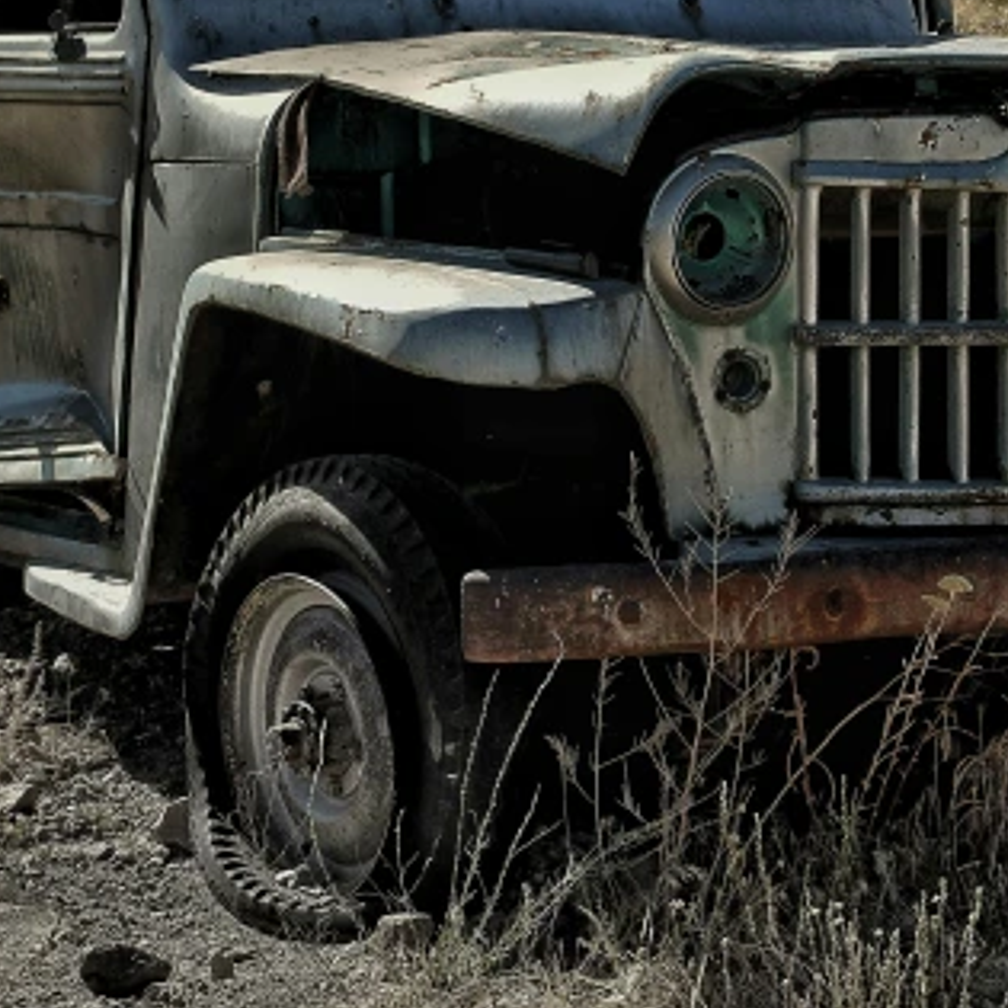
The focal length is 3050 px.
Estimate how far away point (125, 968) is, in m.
4.465
